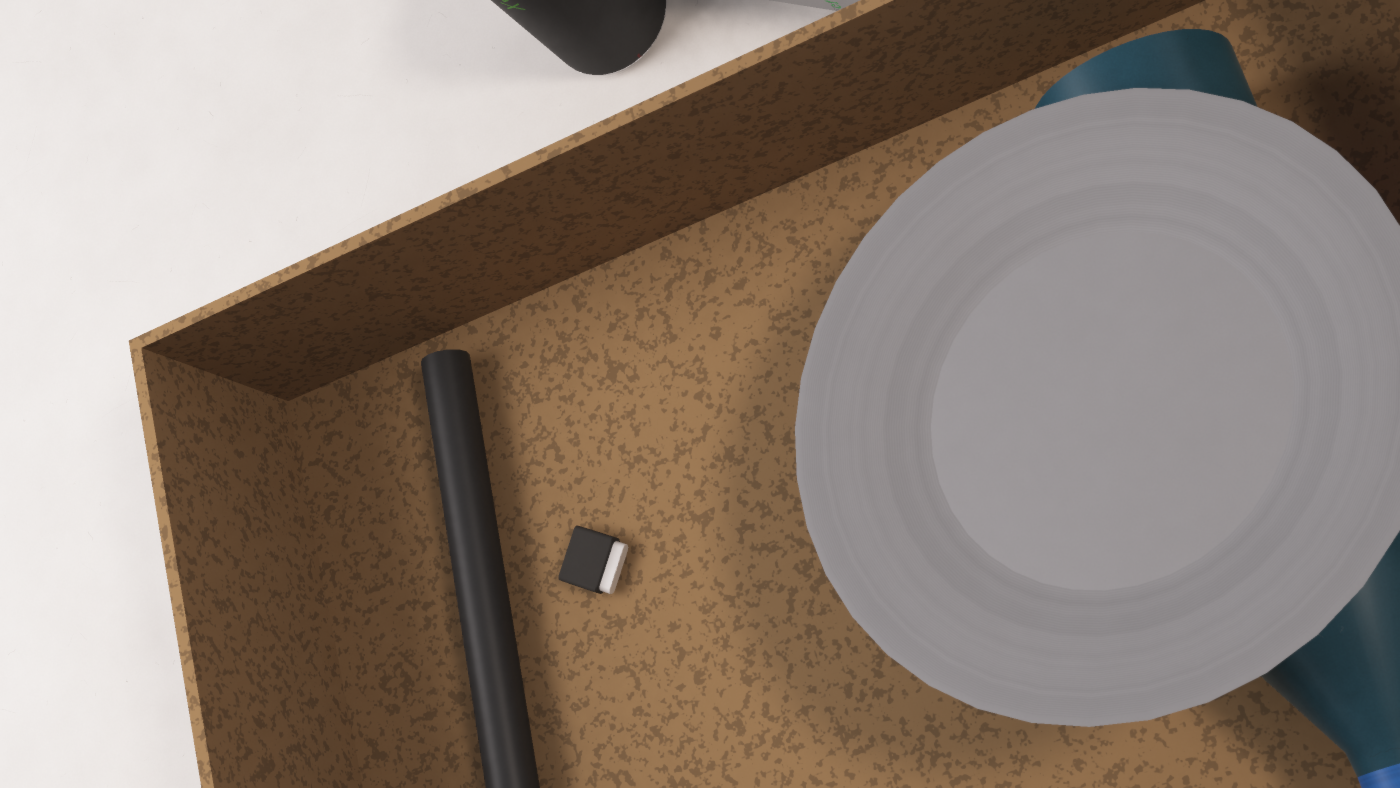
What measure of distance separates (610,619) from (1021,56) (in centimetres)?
32.4

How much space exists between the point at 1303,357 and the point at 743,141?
279 millimetres

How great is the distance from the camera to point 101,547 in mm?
985

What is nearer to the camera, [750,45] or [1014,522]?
[1014,522]

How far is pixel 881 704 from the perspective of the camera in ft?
2.589

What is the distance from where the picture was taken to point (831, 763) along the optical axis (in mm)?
792

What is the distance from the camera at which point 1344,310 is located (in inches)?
25.08

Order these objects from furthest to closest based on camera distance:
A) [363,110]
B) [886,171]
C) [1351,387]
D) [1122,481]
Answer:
[363,110], [886,171], [1122,481], [1351,387]

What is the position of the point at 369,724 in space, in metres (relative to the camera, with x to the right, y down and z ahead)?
(-0.165, 0.165, 0.890)

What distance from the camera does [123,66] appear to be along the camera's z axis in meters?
1.059

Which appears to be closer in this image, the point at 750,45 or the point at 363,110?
the point at 750,45

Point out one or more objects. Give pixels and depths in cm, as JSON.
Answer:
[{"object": "plate", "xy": [1109, 407], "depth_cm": 68.2}]

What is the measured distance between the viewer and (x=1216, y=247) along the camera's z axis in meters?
0.678

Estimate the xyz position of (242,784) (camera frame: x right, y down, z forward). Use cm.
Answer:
(-20.4, 17.4, 79.7)

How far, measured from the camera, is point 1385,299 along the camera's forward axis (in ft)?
2.049

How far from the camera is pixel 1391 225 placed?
627 mm

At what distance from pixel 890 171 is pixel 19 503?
53.4cm

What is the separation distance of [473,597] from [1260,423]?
15.07 inches
